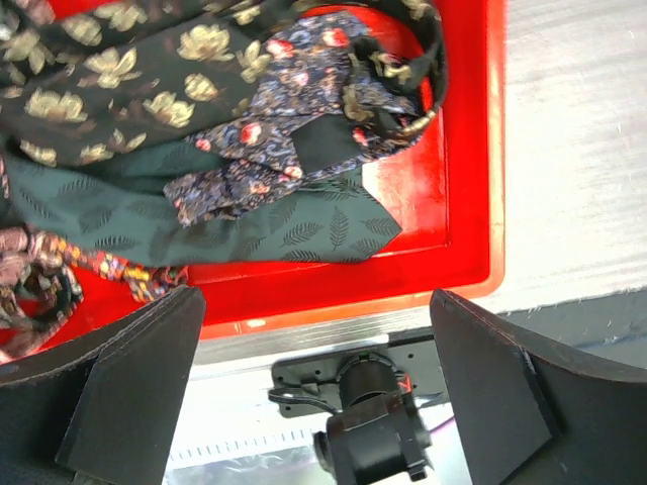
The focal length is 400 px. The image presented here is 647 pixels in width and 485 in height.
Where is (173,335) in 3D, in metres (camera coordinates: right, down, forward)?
(-0.046, 0.028, 0.120)

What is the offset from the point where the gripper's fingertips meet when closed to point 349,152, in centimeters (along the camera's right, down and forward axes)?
(2.3, -9.1, 16.2)

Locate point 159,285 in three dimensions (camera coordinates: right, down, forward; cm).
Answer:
(-14.2, 3.5, 34.1)

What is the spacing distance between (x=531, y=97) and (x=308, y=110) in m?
0.201

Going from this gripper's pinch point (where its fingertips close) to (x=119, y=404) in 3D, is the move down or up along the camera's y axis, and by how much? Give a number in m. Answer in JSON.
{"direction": "down", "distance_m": 0.018}

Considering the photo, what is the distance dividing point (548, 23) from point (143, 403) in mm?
401

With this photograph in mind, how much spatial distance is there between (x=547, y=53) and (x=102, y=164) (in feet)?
1.261

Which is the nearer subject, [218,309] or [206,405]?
[218,309]

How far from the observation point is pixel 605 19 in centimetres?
33.3

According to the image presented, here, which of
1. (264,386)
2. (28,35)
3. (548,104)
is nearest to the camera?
(28,35)

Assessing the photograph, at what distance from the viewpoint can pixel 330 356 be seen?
42.5 centimetres

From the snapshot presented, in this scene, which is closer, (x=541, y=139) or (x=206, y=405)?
(x=541, y=139)

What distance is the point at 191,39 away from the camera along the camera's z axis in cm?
27.5

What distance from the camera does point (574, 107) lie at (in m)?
0.355

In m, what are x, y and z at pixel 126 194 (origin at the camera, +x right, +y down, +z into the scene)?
(-0.150, -0.038, 0.300)

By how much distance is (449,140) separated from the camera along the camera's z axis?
34.8 centimetres

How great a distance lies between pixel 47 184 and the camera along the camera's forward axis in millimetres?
296

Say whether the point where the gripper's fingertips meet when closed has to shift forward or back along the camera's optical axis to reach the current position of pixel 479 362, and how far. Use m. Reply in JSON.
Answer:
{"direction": "back", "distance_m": 0.046}

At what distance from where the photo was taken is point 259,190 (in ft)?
1.003

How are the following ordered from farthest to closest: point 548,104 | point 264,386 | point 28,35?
point 264,386
point 548,104
point 28,35

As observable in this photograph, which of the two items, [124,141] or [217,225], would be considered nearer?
[124,141]

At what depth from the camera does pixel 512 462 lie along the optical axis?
87 millimetres

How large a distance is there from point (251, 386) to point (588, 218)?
1.275ft

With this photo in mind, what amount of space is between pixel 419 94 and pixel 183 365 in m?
0.260

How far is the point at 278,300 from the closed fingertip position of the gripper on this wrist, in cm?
19.6

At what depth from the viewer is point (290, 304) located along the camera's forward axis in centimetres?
33.0

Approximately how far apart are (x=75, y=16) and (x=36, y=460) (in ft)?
1.054
